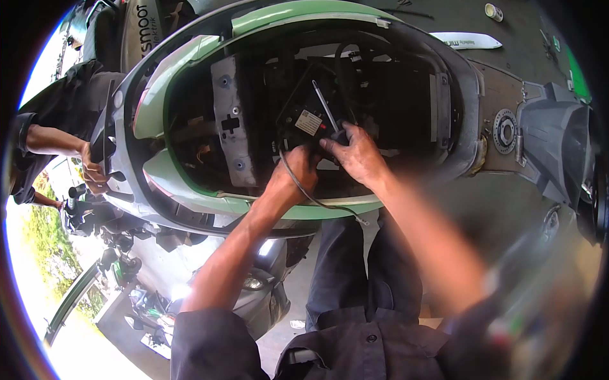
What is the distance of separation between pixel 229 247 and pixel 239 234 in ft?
0.08

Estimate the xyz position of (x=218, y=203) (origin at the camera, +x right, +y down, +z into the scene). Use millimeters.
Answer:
(-168, 25, 359)

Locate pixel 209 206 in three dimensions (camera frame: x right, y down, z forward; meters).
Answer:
(-0.195, 0.032, 0.370)

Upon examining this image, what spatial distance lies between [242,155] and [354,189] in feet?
0.88

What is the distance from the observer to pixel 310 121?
0.33m

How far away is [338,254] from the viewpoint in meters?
0.54

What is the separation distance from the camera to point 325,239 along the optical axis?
64.7cm

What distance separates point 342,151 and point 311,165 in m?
0.05

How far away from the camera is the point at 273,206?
0.878 feet

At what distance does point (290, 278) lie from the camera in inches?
67.77

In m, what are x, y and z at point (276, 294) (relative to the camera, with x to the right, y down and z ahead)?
(-0.137, 0.500, 0.844)

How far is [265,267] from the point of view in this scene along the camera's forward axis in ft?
2.94

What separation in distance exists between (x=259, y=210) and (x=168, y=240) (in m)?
0.79

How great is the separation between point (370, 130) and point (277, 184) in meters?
0.35

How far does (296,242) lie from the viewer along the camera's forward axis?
1.22 metres

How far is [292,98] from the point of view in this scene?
0.33 metres

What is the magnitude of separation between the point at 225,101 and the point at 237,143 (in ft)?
0.23

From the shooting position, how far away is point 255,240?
0.26 meters
